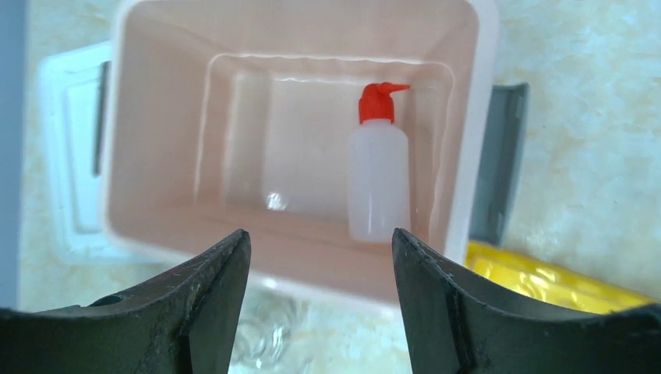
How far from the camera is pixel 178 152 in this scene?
342 mm

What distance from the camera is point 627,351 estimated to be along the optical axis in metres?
0.038

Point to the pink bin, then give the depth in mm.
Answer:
(156,101), 308 mm

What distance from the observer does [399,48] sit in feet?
0.913

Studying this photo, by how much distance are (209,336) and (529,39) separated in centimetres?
36.1

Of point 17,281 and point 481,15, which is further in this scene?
point 17,281

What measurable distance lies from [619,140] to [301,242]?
0.990ft

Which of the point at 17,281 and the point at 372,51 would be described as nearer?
the point at 372,51

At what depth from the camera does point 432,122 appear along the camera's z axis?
0.341 m

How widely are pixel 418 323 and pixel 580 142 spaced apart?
0.293m

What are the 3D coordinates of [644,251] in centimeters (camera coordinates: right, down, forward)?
(27.6, 5.5, 29.3)

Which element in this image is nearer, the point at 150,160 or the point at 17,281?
the point at 150,160

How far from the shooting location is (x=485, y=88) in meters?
0.196

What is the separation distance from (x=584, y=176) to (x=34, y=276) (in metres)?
0.736

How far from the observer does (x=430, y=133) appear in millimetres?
342

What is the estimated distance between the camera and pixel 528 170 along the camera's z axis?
1.042 feet

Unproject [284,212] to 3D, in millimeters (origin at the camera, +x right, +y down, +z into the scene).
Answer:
(-54, 27, 389)

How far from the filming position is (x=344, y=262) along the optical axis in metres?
0.281
